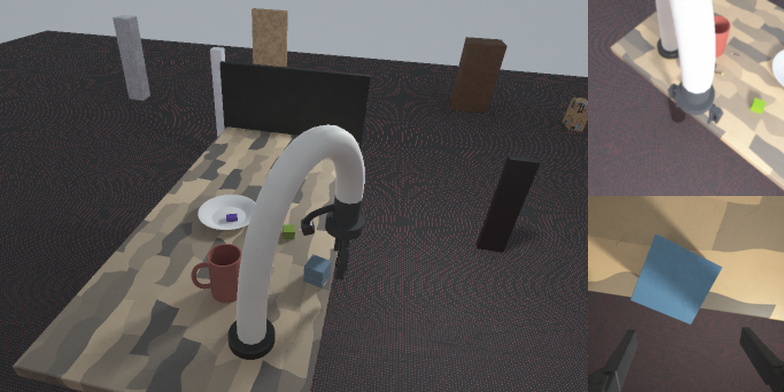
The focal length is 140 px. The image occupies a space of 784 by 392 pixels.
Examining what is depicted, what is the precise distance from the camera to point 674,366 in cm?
98.6

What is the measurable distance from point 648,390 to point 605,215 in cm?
125.3

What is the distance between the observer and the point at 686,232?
122mm

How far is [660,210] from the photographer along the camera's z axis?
0.115 m

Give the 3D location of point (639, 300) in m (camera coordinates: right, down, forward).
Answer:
(-0.031, 0.004, 0.092)

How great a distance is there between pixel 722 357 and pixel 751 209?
1.029m

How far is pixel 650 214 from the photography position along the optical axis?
0.380ft

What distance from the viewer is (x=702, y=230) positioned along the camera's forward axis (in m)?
0.122

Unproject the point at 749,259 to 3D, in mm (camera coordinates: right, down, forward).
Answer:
(60, -32, 133)

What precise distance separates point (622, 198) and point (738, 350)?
3.483 ft

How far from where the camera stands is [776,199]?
0.118m

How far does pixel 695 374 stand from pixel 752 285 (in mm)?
1069

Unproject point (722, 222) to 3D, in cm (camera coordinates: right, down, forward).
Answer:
(3.2, -6.2, 12.1)

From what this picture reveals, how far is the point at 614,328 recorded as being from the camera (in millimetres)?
861

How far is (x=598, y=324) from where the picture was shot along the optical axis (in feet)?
2.773

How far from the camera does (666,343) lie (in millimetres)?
919

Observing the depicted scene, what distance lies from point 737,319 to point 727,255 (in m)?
0.833
